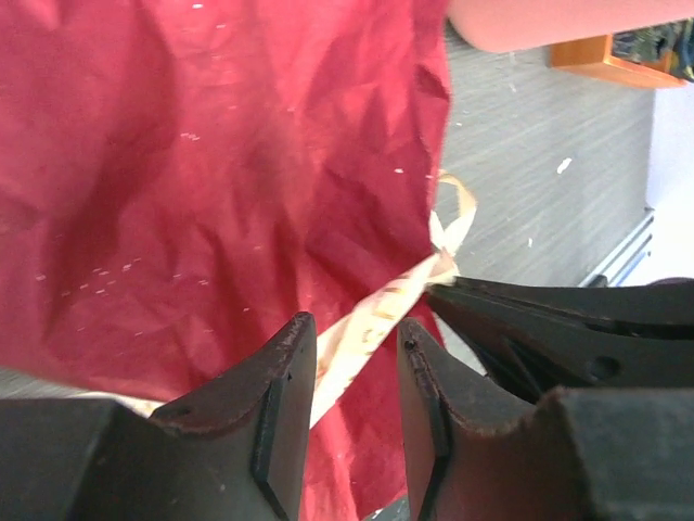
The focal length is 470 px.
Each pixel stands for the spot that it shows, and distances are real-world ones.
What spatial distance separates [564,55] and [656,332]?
1.090ft

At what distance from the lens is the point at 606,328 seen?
14.6 centimetres

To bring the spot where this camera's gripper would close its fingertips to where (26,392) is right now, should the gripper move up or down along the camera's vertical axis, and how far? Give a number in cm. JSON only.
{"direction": "down", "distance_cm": 3.0}

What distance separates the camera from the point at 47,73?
11.7cm

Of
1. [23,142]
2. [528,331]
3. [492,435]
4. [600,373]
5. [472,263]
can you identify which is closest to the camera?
[492,435]

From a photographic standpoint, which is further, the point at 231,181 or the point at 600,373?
the point at 231,181

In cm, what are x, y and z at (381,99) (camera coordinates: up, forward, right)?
(6.8, 19.9, 1.5)

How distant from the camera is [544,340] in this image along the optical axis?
0.153 m

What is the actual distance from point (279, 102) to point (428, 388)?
0.136 meters

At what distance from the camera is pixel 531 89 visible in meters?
0.386

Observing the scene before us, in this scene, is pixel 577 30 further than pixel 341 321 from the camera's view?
Yes

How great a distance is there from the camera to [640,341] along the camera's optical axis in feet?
0.433

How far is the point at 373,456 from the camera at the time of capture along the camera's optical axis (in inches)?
10.10

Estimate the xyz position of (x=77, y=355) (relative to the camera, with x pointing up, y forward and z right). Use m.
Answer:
(-0.027, 0.133, -0.076)

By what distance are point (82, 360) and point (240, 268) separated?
0.067 m

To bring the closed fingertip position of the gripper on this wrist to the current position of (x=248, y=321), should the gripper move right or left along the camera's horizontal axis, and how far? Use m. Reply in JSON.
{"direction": "left", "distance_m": 0.041}

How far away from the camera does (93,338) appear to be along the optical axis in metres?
0.135

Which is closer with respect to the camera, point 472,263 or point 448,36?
point 448,36

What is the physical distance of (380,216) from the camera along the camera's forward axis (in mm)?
212

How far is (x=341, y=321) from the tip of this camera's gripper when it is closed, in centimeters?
2.7

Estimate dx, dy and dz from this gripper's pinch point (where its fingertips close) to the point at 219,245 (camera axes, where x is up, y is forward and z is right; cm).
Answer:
(2.4, 2.9, -5.0)

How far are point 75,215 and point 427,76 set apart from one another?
0.487 feet

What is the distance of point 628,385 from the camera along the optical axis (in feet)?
0.414

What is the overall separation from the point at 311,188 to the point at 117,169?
0.283 ft

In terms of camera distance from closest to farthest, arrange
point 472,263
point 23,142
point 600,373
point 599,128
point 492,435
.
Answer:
point 492,435, point 23,142, point 600,373, point 472,263, point 599,128

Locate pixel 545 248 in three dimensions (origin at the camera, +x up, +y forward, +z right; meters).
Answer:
(0.012, 0.463, 0.200)

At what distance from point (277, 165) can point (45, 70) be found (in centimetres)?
8.8
